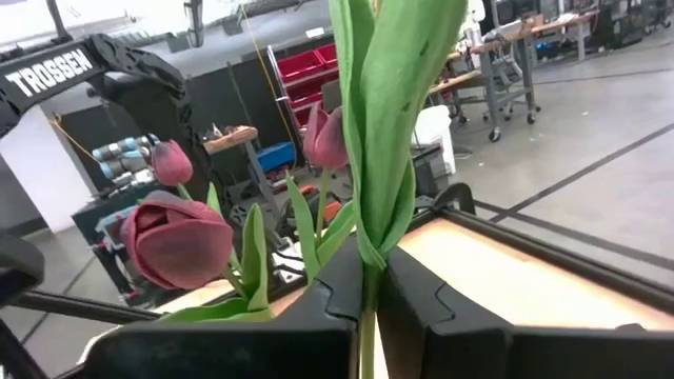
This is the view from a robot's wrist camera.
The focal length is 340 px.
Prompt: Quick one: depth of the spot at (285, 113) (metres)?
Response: I'd say 4.122 metres.

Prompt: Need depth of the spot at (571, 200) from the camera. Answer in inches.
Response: The depth is 82.7 inches.

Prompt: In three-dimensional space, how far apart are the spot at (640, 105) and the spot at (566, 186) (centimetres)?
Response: Roughly 168.6 centimetres in a straight line.

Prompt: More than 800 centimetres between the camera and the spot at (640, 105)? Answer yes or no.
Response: No

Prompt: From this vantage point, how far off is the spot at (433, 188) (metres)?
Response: 2.342 metres.

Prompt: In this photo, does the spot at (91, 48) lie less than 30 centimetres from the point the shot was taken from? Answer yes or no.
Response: No

